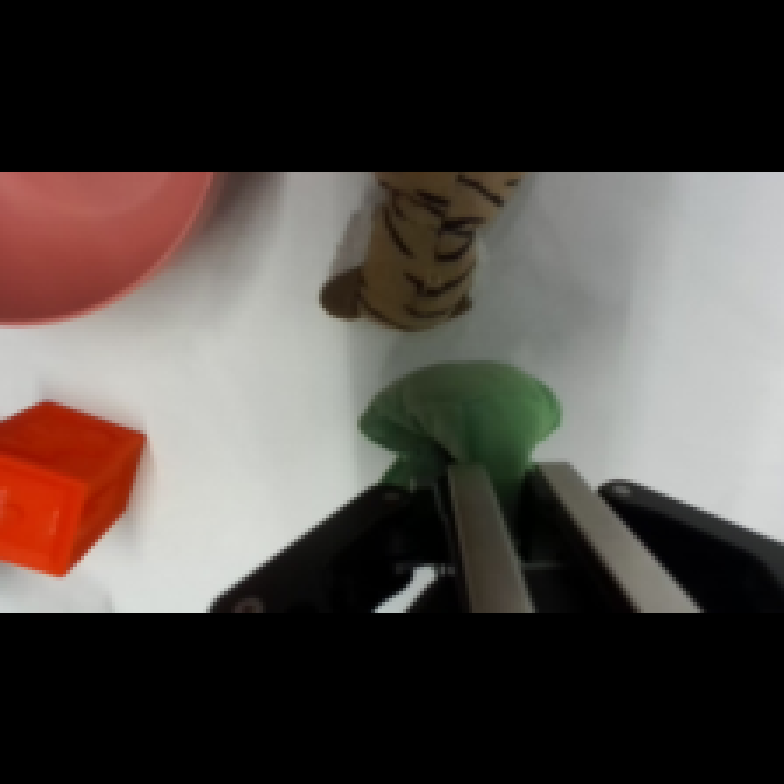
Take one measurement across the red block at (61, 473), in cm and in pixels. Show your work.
True size ≈ 7.5 cm
Edges: (34, 570), (78, 415)
Size in the image = √((78 - 34)² + (570 - 415)²) = 161 px
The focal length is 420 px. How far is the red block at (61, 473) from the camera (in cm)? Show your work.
Distance = focal length · true size / size in the image = 420 · 7.5 / 161 = 19.6 cm
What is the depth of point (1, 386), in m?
0.220
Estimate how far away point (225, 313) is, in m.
0.210
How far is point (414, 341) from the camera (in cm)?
21.7
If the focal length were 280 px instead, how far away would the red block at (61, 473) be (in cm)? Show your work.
Distance = focal length · true size / size in the image = 280 · 7.5 / 161 = 13.0 cm
